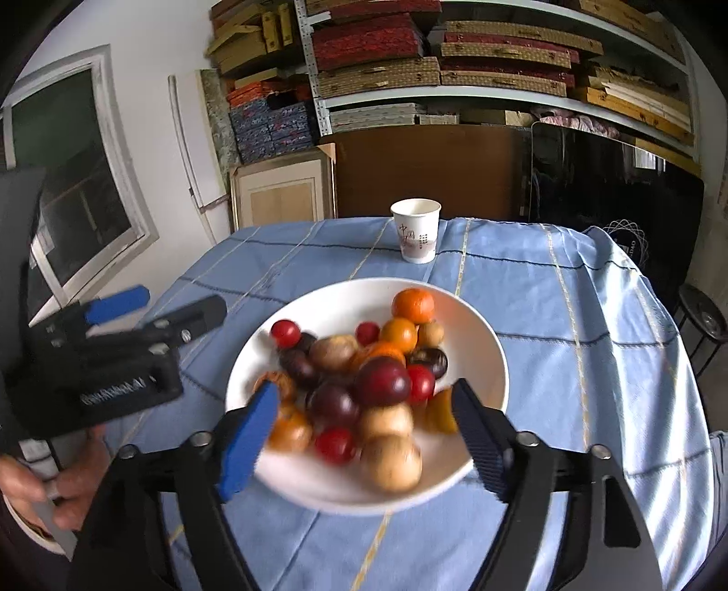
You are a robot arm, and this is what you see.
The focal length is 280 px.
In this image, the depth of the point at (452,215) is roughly 116 cm.
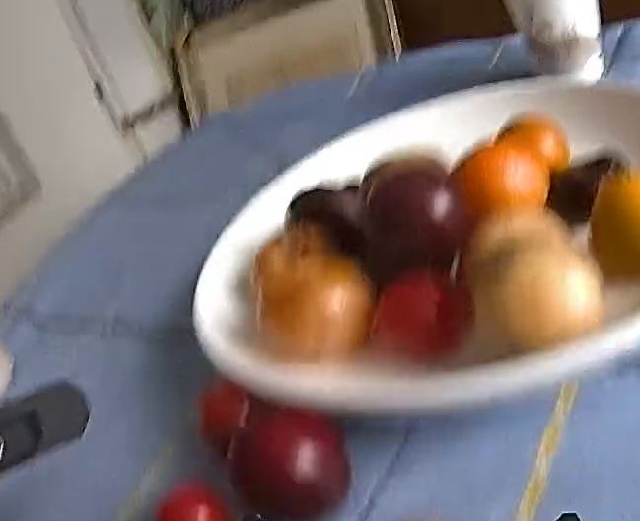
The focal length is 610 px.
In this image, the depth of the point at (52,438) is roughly 17 cm.
